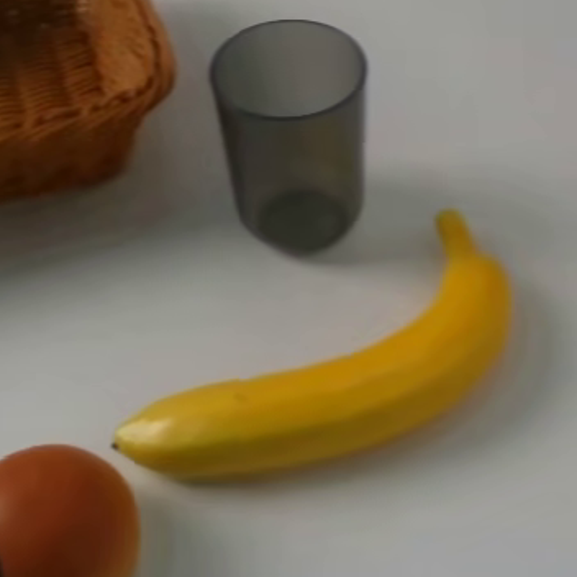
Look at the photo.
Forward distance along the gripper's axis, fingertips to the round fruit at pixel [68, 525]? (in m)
Looks like 0.182 meters.
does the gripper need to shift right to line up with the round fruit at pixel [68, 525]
No
